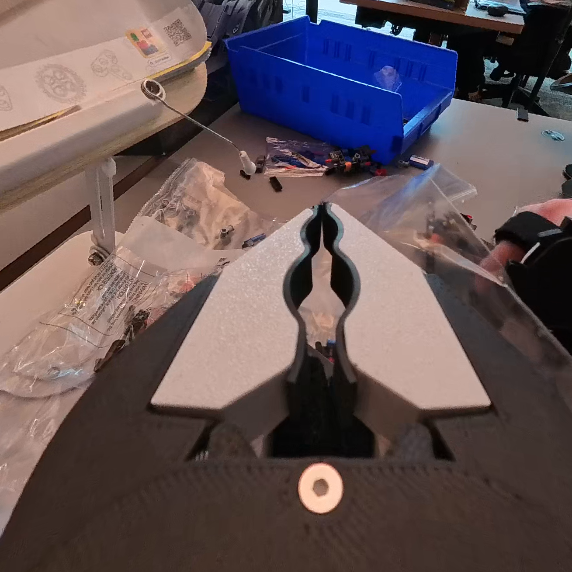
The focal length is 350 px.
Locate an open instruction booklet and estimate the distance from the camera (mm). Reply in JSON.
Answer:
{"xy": [18, 6], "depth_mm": 167}

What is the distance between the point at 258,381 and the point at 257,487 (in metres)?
0.020

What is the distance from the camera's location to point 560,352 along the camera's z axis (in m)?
0.187

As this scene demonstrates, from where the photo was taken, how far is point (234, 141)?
493mm

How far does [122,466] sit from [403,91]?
64.0cm

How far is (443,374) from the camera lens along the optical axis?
6.8 centimetres

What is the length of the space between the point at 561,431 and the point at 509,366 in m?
0.014

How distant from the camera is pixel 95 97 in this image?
0.183 metres

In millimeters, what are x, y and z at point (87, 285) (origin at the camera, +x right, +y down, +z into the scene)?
(-149, -4, 291)

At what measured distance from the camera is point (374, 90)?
38.1cm

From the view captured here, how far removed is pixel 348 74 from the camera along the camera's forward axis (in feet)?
1.911

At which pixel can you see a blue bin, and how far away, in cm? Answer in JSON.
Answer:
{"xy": [340, 83], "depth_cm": 40.3}

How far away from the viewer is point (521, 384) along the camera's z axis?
0.065m

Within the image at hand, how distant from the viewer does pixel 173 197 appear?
0.365m

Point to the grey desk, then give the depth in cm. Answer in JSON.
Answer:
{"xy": [494, 142], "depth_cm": 49.7}

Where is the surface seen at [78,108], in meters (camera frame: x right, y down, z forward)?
(-0.101, -0.089, 0.177)

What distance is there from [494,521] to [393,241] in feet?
0.993
